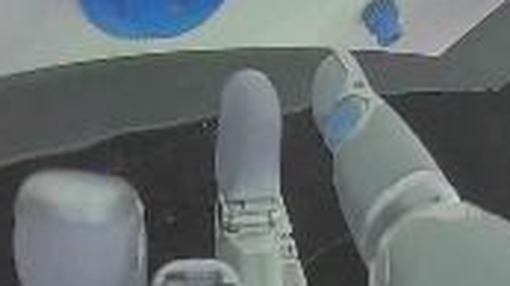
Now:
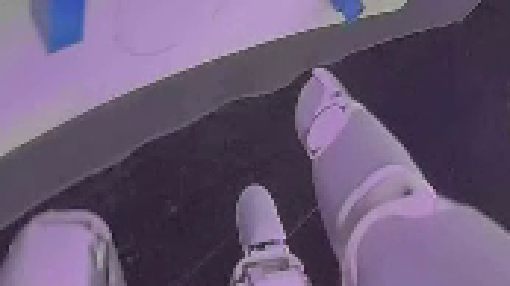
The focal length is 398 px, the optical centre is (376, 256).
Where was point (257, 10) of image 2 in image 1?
out of view
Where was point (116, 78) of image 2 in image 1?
[76, 35]
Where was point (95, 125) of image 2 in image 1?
[54, 92]
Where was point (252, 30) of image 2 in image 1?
[264, 26]
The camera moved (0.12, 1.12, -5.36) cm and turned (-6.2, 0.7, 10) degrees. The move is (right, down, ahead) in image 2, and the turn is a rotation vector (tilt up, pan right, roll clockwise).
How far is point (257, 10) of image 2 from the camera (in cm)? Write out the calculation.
Same point in image 1: out of view, so can't triangulate
Estimated depth ≈ 21.4 cm
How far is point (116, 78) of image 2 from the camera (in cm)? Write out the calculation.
Same point in image 1: (76, 35)
Lens distortion: too large to triangulate
Estimated depth ≈ 16.0 cm
